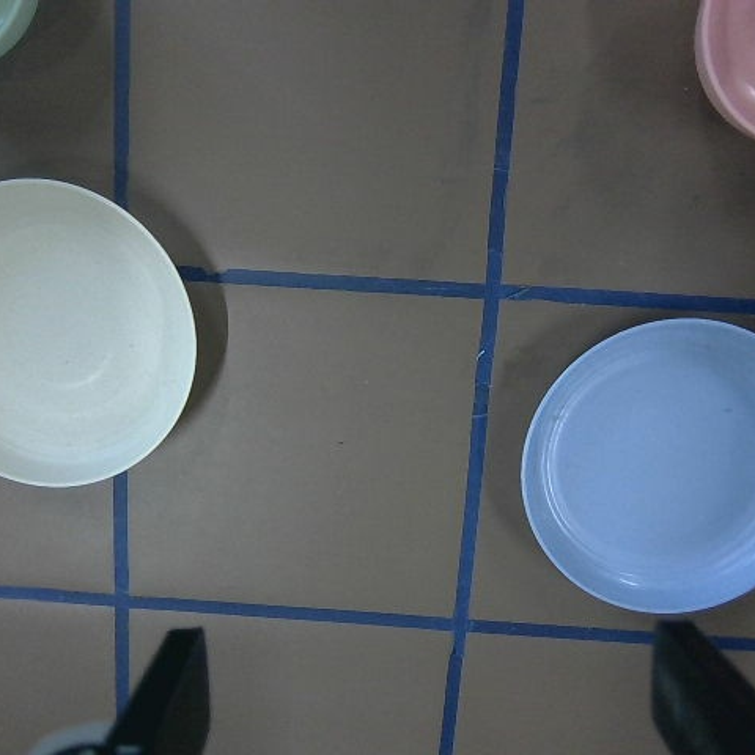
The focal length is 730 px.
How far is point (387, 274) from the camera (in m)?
0.484
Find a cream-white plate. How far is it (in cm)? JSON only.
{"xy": [44, 331], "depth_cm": 49.3}
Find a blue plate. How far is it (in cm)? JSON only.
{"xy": [675, 464], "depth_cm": 50.0}
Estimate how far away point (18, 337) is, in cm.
49.5
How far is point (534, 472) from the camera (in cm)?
49.9
